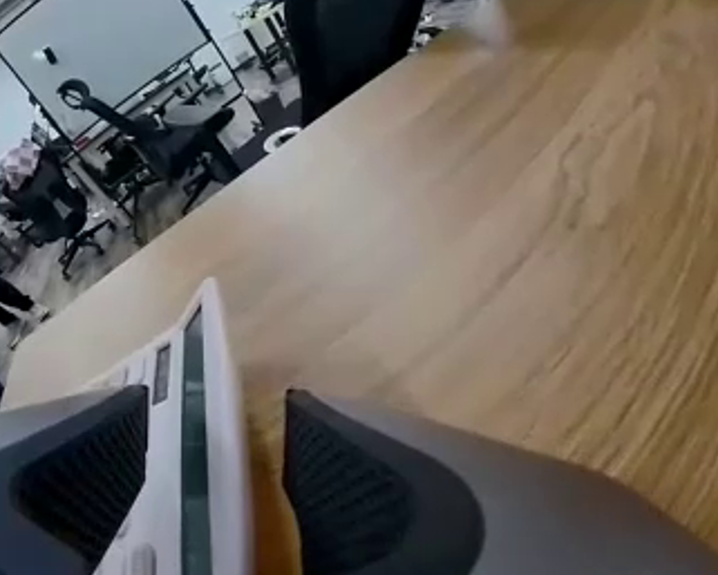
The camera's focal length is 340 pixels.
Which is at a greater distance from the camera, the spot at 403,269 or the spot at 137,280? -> spot at 137,280
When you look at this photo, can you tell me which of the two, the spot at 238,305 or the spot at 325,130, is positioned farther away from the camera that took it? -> spot at 325,130
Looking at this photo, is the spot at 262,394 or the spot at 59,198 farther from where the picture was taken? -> spot at 59,198
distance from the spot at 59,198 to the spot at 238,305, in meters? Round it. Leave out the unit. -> 2.66
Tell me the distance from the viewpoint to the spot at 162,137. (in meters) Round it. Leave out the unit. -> 1.52
